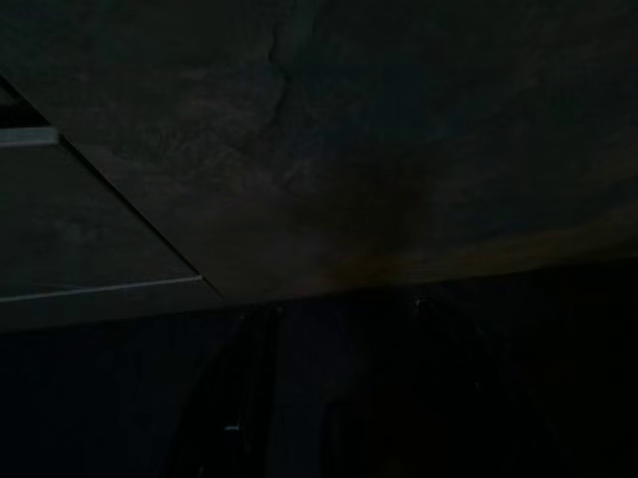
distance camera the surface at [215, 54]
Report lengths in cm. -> 10
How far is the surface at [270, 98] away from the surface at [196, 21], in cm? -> 3
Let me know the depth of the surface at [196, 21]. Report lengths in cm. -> 9
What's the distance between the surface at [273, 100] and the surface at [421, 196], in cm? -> 12
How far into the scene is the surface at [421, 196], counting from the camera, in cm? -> 22
